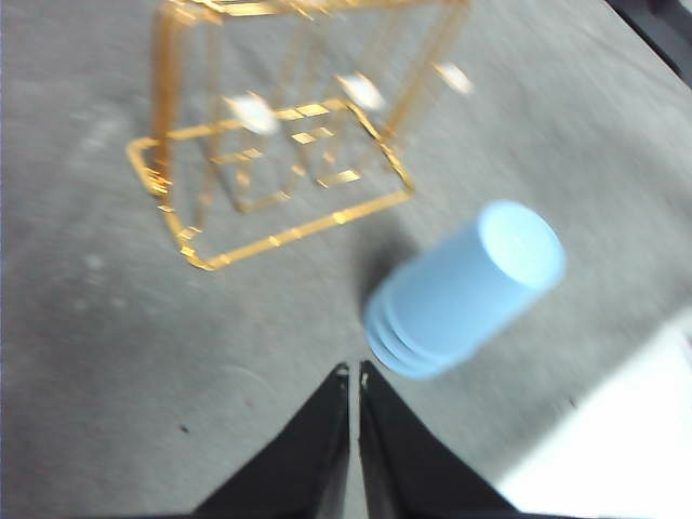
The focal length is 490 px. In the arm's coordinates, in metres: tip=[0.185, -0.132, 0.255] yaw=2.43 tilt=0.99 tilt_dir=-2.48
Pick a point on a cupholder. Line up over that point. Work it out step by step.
Cupholder: at (271, 174)
Where the gripper would land: (249, 514)
Gap right in the image ≈ -0.015 m (measured parallel to the ground, though from here the point appears right of the landing spot)
Gap up in the image ≈ 0.273 m
Image right, in the arm's axes = (cos(yaw), sin(yaw)) = (cos(2.43), sin(2.43)) = (-0.757, 0.653)
Image up, in the arm's axes = (-sin(yaw), cos(yaw)) = (-0.653, -0.757)
Move = gap right * image right + gap up * image up = -0.015 * (-0.757, 0.653) + 0.273 * (-0.653, -0.757) = (-0.167, -0.216) m
Goal = tip + move = (0.185, -0.132) + (-0.167, -0.216) = (0.018, -0.348) m
Distance to move = sqrt((-0.167)^2 + (-0.216)^2) = 0.273 m
Lined up to begin with (within 0.02 m)? 0.273 >= 0.02, so no
